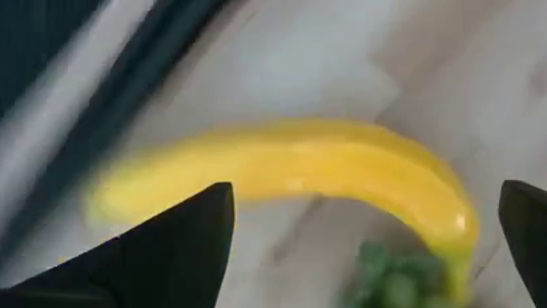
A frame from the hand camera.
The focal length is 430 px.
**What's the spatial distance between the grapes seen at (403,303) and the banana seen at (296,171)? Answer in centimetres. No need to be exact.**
8 centimetres

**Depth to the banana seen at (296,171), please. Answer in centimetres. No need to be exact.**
19 centimetres

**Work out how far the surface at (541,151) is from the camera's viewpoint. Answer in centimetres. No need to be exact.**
20 centimetres

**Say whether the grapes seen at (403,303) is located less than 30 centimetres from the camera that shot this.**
Yes

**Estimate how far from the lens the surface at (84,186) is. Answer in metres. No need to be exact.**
0.23 metres

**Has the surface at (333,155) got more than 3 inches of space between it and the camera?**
Yes

